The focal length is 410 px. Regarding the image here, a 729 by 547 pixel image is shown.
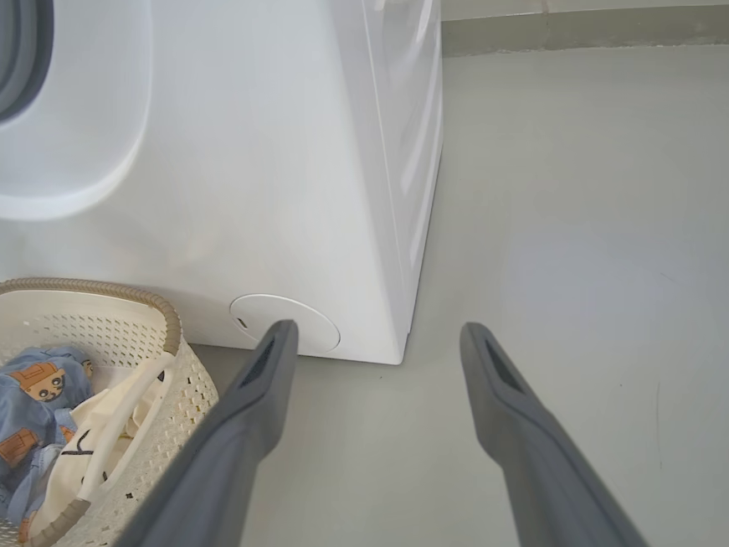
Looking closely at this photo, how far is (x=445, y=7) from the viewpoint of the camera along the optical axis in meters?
0.827

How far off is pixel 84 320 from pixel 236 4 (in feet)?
1.269

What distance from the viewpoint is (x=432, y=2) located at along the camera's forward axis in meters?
0.420

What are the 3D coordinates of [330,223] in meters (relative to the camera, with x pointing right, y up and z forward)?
(-0.021, 0.032, 0.258)

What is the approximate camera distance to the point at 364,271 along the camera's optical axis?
0.291 m

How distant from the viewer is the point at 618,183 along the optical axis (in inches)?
20.83

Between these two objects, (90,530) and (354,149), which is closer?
(354,149)

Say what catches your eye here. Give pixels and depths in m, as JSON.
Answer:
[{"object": "basket", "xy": [64, 285], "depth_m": 0.387}, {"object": "wall skirting", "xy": [667, 16], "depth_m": 0.685}]

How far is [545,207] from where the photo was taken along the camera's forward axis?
0.526 meters

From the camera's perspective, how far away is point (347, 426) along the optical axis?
0.389 m

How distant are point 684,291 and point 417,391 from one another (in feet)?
0.977

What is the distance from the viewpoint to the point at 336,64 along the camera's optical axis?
0.179 metres

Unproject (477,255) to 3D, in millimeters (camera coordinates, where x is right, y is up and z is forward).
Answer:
(138, 21, 495)

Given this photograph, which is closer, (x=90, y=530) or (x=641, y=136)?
(x=90, y=530)

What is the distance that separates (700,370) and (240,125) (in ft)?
1.422

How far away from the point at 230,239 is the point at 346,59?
15.7cm

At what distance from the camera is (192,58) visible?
0.188 meters

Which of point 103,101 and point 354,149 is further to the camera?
point 103,101
